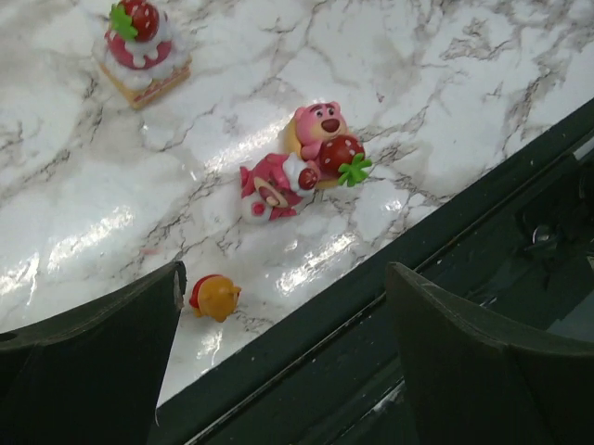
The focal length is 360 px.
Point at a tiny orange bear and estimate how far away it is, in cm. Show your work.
Position in the image: (215, 297)
Edges: (209, 316), (220, 274)
Span in pixels = √((220 − 209)² + (316 − 274)²) = 43 px
Physical span ≈ 2.5 cm
Distance from the camera = focal length × physical span / span in pixels = 360 × 2.5 / 43 = 20.9 cm
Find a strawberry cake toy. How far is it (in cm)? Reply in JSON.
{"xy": [141, 46], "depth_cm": 19.9}
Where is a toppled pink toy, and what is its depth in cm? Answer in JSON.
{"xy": [269, 190], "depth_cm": 22.6}
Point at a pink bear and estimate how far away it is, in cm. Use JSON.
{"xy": [325, 144], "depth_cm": 24.2}
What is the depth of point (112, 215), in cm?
23.8
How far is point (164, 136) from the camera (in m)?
0.252
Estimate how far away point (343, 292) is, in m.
0.287
